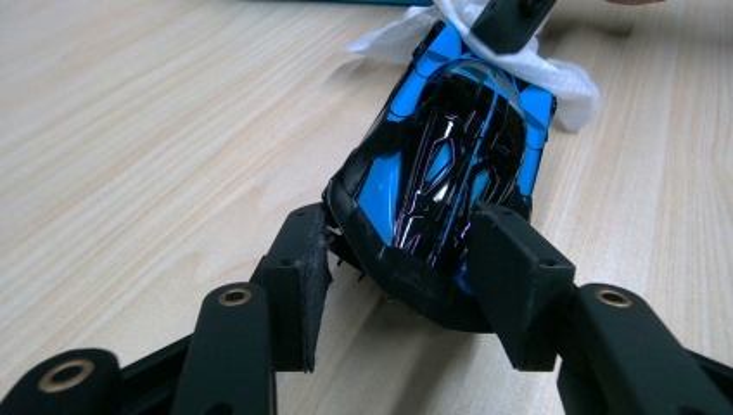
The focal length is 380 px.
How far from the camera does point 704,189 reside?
0.549ft

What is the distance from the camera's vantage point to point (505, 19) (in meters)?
0.148

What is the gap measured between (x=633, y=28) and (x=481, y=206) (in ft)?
0.822

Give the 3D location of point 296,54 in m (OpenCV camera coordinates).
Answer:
(-0.042, -0.092, 0.226)

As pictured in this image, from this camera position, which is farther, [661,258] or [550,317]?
[661,258]

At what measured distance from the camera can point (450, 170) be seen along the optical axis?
0.105m

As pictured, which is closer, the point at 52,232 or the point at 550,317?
the point at 550,317

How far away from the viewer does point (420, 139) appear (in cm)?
11.2

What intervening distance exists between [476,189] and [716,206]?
13.3 cm

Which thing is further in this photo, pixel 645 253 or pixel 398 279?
pixel 645 253

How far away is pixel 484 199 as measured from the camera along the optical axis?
4.17 inches

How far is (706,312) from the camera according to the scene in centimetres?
13.3

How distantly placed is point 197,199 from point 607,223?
0.565ft

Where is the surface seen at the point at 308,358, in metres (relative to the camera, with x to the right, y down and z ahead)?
(-0.012, 0.030, 0.075)

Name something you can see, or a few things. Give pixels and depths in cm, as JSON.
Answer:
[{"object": "toy car", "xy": [450, 173], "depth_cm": 10.4}]

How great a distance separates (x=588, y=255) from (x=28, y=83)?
0.955 ft

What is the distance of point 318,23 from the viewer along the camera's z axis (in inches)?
9.78

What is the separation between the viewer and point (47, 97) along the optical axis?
19.8 cm
